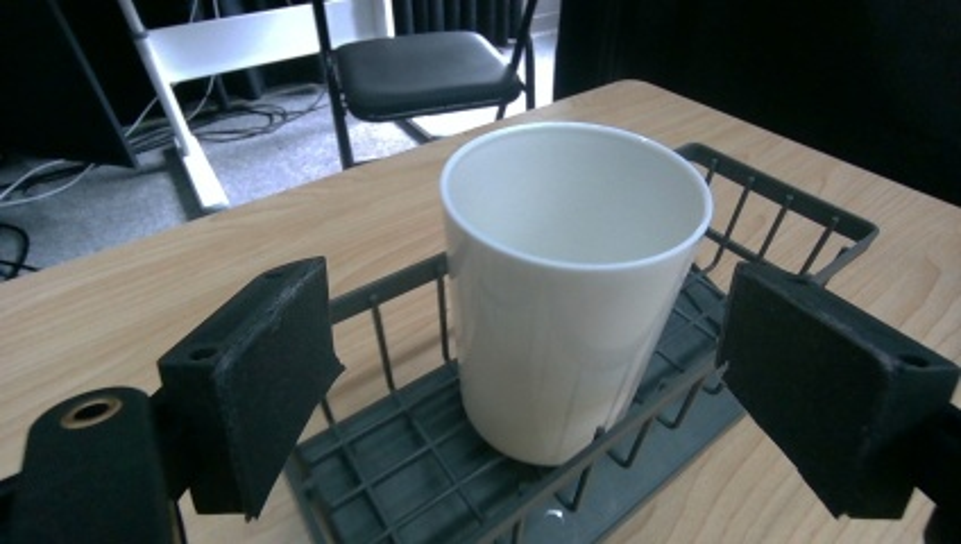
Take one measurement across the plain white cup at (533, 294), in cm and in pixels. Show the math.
Real size ≈ 6.4 cm
Opposite edges: (454, 303), (680, 280)
Size in the image = √((680 - 454)² + (303 - 280)²) = 227 px
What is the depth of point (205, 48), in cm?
150.5
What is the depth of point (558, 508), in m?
0.20
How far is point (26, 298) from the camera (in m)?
0.32
